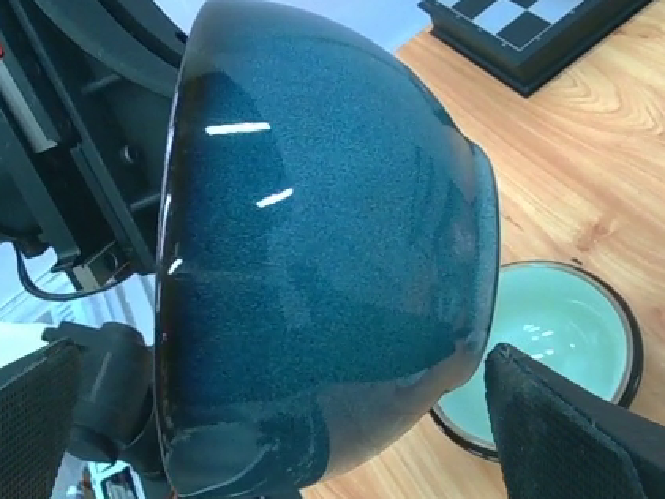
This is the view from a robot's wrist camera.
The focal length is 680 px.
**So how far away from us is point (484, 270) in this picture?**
~5.7 inches

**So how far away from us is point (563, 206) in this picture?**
~20.7 inches

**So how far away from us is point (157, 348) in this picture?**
~4.5 inches

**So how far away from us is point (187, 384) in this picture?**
~4.6 inches

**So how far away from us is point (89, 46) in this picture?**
~7.7 inches

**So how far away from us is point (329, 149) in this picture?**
~4.9 inches

